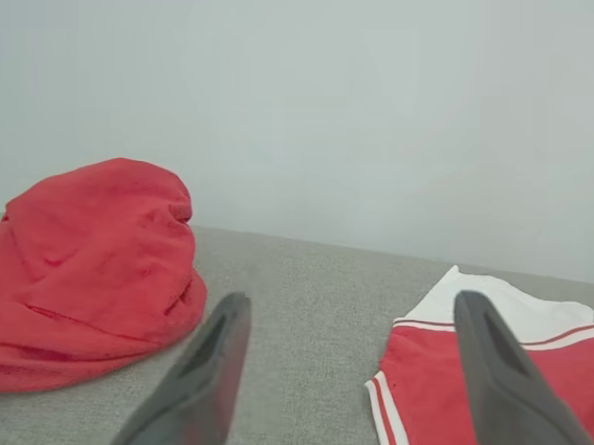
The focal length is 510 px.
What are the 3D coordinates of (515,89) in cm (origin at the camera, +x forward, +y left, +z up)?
(58.4, -25.2, 15.2)

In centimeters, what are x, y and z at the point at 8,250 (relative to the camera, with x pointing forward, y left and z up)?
(30.6, 16.4, -1.7)

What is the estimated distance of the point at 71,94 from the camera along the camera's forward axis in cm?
63.7

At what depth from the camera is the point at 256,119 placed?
24.57 inches

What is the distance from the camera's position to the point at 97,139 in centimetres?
64.9

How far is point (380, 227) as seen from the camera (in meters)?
0.65

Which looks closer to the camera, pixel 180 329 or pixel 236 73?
pixel 180 329

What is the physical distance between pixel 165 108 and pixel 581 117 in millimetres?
488

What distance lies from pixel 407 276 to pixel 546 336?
0.399 feet

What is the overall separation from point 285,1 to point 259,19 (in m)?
0.03

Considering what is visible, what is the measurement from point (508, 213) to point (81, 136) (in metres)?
0.53

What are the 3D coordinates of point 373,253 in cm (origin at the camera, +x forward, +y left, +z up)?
(46.5, -7.1, -2.9)

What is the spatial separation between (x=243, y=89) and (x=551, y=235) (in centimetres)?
42.1

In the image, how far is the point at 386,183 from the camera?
632mm

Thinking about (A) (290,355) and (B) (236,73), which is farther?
(B) (236,73)

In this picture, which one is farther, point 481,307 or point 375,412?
point 375,412

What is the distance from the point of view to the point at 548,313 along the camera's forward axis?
1.237ft

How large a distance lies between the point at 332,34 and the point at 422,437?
0.47 metres

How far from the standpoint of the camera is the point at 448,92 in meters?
0.59

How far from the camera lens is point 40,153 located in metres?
0.66

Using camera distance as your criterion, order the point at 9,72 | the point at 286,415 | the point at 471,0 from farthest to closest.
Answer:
1. the point at 9,72
2. the point at 471,0
3. the point at 286,415

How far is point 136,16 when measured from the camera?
60.3 centimetres

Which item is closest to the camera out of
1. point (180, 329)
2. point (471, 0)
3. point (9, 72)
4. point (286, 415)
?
point (286, 415)
